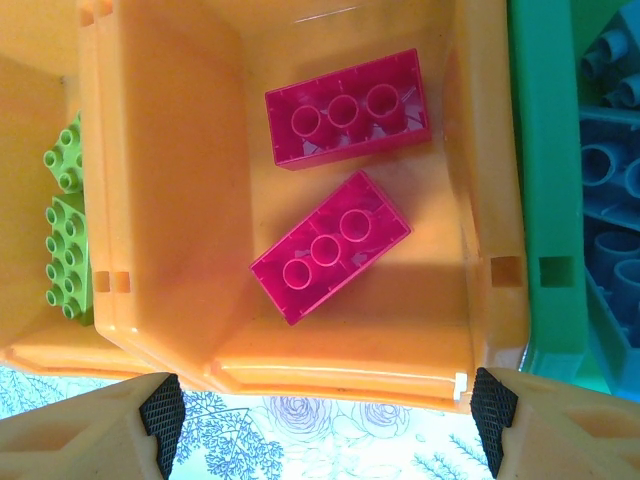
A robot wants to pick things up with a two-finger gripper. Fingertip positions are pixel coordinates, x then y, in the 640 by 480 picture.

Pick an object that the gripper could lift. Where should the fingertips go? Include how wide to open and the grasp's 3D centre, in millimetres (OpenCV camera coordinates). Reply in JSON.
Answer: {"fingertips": [[321, 174], [414, 275]], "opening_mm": 60, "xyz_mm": [19, -7, 170]}

